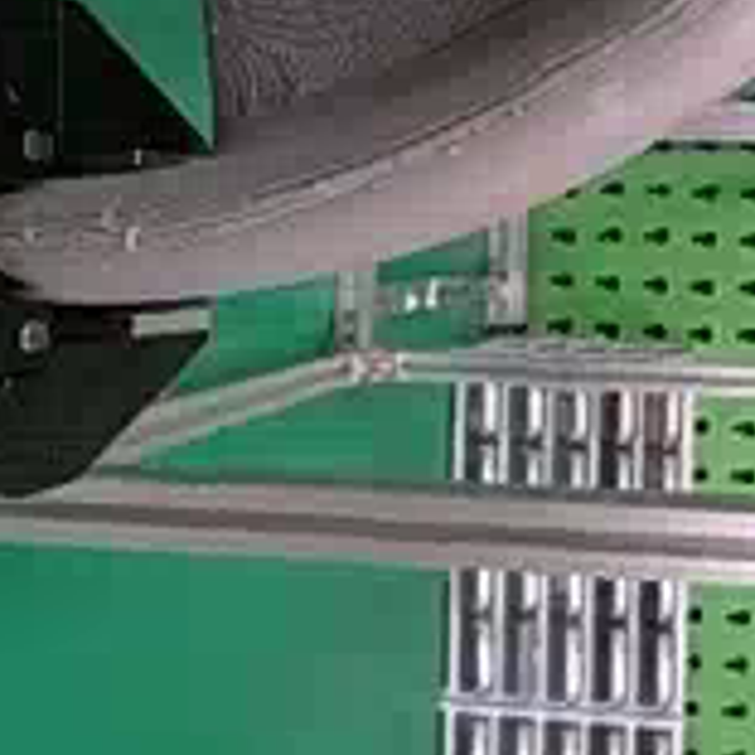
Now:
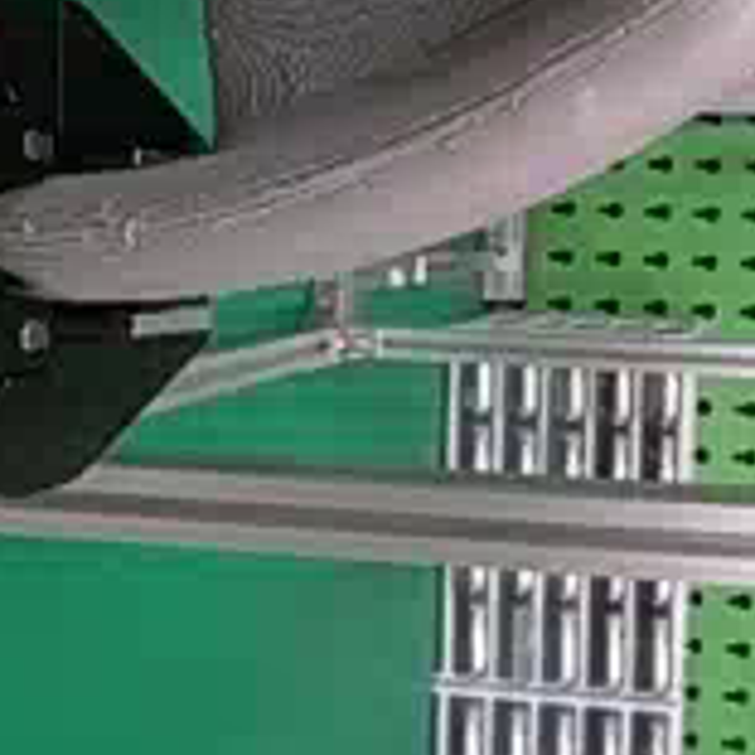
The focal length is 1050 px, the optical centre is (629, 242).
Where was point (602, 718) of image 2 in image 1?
[606, 734]
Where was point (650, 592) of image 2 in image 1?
[653, 606]
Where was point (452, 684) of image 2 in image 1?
[458, 701]
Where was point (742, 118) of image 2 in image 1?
[739, 146]
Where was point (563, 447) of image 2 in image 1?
[568, 467]
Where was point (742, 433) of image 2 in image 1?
[741, 452]
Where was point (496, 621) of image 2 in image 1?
[501, 637]
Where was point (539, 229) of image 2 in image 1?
[541, 255]
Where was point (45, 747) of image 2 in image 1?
out of view
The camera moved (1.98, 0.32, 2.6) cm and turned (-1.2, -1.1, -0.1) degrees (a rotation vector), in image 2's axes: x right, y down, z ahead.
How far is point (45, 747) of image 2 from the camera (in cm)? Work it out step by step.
In image 1: out of view, so can't triangulate
Depth by eye ≈ 40.9 cm
